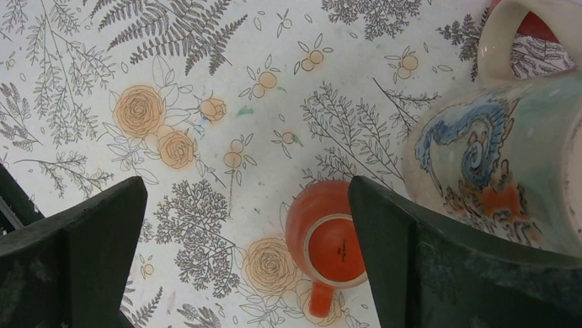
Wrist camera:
**From the camera's viewpoint, should the teal mug at 504,150 be moved right or left to close the sideways gap to the orange mug at 320,236?**
Left.

**If this photo were turned upside down, would the orange mug at 320,236 show up to the left or right of the teal mug at 504,150?**
Right.

